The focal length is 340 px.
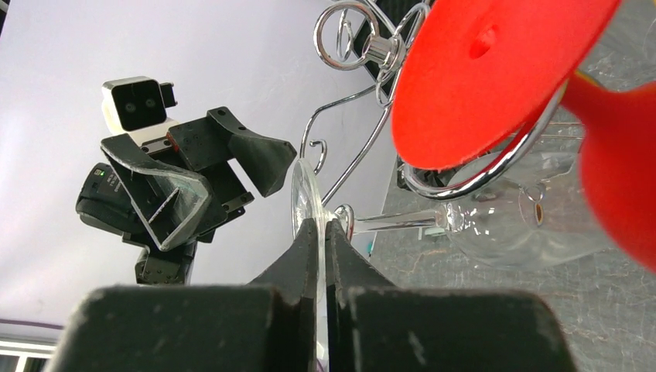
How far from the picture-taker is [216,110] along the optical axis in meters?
0.31

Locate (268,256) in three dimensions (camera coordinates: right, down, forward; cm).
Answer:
(-15.4, 18.2, 88.5)

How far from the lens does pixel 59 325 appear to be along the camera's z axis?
2.516ft

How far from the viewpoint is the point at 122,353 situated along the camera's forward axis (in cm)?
3.1

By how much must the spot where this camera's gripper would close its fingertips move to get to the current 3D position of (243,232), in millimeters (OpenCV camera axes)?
(-213, 99, 714)

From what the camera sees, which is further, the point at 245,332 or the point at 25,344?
the point at 25,344

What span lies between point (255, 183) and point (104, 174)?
0.15 metres

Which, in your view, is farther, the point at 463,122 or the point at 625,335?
the point at 625,335

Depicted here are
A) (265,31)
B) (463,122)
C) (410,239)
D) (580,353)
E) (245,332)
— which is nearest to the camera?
(245,332)

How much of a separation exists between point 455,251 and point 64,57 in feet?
2.96

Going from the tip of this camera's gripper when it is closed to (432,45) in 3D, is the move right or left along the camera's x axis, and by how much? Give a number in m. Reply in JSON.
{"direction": "right", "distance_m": 0.035}

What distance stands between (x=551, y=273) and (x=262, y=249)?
0.65 metres

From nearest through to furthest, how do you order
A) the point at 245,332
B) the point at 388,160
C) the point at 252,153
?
the point at 245,332 < the point at 252,153 < the point at 388,160

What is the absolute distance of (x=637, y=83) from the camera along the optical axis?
36.5 centimetres

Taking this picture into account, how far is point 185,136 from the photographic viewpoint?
0.952ft

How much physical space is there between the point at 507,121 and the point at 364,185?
2.901ft

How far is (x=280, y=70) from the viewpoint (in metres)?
0.86

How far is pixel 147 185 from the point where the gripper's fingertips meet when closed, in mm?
175

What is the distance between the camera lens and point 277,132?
86.9 cm

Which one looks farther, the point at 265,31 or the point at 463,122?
the point at 265,31

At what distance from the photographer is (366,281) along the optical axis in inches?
3.17

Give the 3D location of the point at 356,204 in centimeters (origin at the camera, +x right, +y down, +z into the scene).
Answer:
(8.4, 4.8, 94.3)

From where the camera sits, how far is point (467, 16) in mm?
94

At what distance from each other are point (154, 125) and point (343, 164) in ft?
2.11

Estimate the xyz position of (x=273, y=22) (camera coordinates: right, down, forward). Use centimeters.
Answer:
(-13.4, -41.8, 84.5)

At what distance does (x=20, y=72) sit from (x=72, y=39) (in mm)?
126

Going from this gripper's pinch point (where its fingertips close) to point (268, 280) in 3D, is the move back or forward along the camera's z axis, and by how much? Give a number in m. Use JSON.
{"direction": "back", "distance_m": 0.069}
